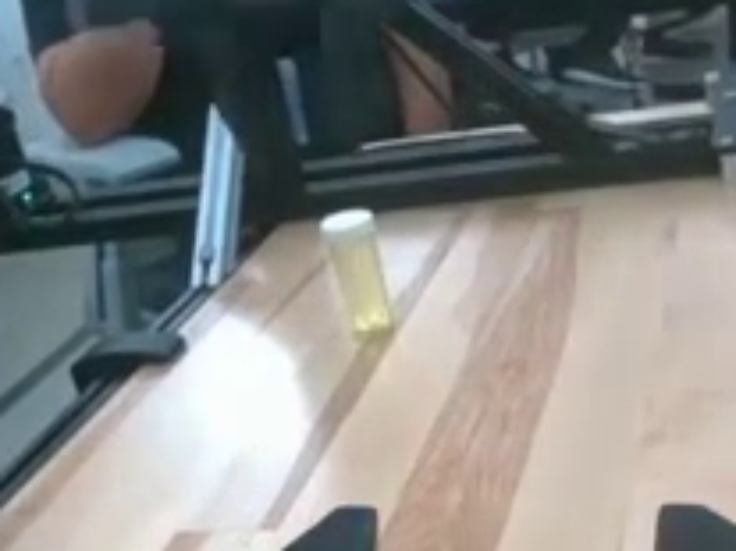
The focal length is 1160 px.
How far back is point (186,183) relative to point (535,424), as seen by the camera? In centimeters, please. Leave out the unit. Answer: 38.4
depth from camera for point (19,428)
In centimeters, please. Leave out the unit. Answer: 58.7
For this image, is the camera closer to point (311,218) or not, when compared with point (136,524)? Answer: no
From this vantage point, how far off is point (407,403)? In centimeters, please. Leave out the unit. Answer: 52.1
